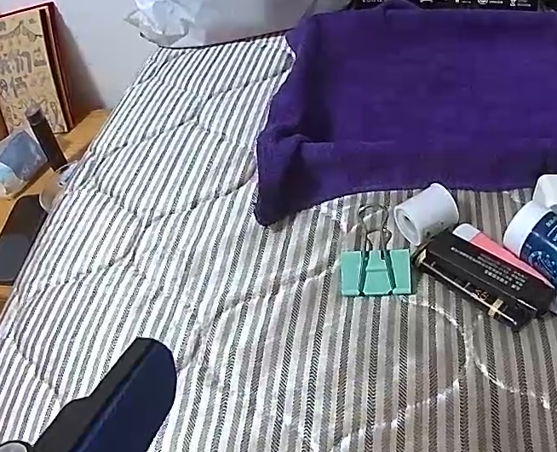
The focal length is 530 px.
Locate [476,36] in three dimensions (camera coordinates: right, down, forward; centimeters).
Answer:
(18.3, -18.2, 44.8)

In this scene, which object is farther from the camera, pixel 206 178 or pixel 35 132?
pixel 35 132

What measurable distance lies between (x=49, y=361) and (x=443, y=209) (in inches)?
10.61

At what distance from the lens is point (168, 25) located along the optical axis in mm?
530

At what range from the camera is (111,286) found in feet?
1.136

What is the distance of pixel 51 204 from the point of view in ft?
2.222

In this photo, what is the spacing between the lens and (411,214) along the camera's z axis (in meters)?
0.305

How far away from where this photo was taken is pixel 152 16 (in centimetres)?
52.9

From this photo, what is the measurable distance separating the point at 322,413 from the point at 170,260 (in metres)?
0.150

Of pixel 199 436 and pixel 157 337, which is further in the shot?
pixel 157 337

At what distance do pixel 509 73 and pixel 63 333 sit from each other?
41.6cm

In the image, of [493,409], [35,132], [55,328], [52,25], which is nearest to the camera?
[493,409]

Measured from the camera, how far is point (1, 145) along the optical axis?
2.323ft

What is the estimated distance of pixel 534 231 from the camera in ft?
0.885

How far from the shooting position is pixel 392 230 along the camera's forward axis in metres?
0.333

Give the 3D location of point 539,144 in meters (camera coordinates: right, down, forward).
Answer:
(0.168, -0.053, 0.307)

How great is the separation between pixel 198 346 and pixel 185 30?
36.4 centimetres

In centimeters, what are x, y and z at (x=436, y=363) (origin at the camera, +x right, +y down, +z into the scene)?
(8.1, 7.4, 26.1)

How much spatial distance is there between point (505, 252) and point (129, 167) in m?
0.304

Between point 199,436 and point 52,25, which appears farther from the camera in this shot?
point 52,25

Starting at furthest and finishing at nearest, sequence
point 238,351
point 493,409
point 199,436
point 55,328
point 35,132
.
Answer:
1. point 35,132
2. point 55,328
3. point 238,351
4. point 199,436
5. point 493,409

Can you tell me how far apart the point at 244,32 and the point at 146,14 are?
0.381 feet

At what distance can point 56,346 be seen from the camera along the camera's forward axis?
31.7 cm
